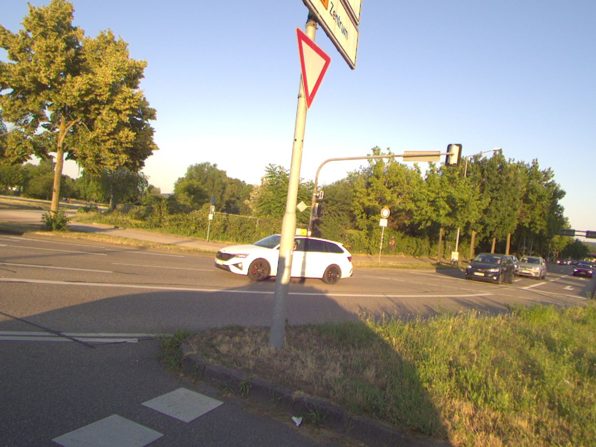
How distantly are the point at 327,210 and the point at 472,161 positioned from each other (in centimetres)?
1713

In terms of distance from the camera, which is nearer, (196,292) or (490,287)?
(196,292)

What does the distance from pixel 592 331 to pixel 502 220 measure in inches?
1692

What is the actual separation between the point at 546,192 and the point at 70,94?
175 ft

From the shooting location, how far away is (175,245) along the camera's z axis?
22244 millimetres

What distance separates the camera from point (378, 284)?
15.9 m

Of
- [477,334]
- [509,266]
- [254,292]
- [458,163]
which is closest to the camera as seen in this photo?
[477,334]

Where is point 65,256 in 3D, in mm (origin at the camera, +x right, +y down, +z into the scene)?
(-6971, 937, 12890)

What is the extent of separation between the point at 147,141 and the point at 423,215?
71.6 ft

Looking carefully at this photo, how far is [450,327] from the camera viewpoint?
6839 millimetres

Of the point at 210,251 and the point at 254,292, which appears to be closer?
the point at 254,292

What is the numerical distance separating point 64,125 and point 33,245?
26.8 ft

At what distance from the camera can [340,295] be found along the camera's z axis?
11.6m

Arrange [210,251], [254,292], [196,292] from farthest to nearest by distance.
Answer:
[210,251]
[254,292]
[196,292]

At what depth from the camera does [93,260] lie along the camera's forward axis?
41.4 feet

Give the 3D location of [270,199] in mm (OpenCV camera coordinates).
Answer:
(-2018, -1723, 31992)

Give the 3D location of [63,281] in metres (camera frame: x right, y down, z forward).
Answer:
(-4.68, 1.11, 8.56)

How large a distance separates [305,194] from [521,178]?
30.8 m

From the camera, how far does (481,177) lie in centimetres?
4059

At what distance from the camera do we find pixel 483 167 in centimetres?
4138

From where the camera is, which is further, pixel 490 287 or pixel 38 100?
pixel 490 287

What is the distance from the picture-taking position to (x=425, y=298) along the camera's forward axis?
42.3 ft

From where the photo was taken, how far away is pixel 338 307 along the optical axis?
9272mm
